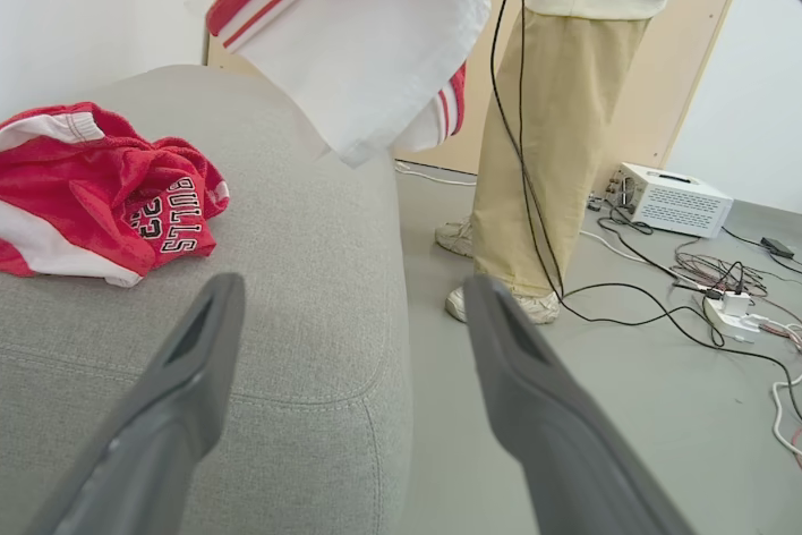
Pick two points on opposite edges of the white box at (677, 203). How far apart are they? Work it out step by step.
Real size ~ 40.2 cm
Edge pixels: (619, 187), (725, 217)
Apparent size = sqrt((725 - 619)**2 + (217 - 187)**2) = 110 px
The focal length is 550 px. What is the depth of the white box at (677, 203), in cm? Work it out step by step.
Depth = focal length * real size / apparent size = 550 * 40.2 / 110 = 201.0 cm
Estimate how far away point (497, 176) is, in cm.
113.1
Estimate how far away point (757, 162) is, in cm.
234.4
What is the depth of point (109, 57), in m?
1.28
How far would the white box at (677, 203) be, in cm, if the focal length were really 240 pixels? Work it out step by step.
Depth = focal length * real size / apparent size = 240 * 40.2 / 110 = 87.7 cm
